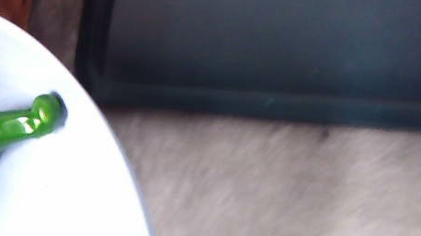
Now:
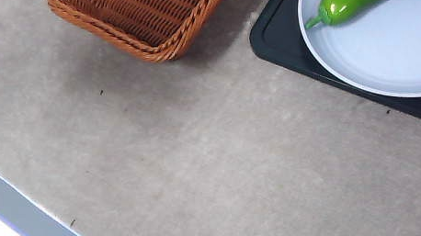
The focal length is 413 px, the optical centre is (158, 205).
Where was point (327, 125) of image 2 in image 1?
[233, 188]
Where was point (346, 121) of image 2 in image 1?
[259, 174]
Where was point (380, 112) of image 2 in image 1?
[308, 141]
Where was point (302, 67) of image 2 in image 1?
[163, 104]
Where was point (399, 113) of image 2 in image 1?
[342, 133]
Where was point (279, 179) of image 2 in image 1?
out of view
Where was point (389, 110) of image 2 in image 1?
[323, 133]
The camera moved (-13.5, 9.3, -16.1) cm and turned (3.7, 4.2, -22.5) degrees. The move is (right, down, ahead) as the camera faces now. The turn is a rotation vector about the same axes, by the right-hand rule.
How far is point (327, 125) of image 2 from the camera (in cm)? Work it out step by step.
Same point in image 1: (233, 188)
Lens distortion: small
Without the rotation = (233, 188) rotated by (-3.7, -4.2, 22.5) degrees = (199, 238)
Parallax in x = 199 - 327 = -128 px
Pixels from centre = 199 - 158 = 41 px
Depth = (focal length * move right - pixels from centre * move ahead) / parallax = (413 * (-13.5) - 41 * (-16.1)) / (-128) = (-5575.5 - (-660.1)) / (-128) = -4915.4 / (-128) = 38.4 cm
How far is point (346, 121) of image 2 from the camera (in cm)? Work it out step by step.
Same point in image 1: (259, 174)
Lens distortion: small
Without the rotation = (259, 174) rotated by (-3.7, -4.2, 22.5) degrees = (227, 235)
Parallax in x = 227 - 346 = -119 px
Pixels from centre = 227 - 158 = 69 px
Depth = (focal length * move right - pixels from centre * move ahead) / parallax = (413 * (-13.5) - 69 * (-16.1)) / (-119) = (-5575.5 - (-1110.9)) / (-119) = -4464.6 / (-119) = 37.5 cm
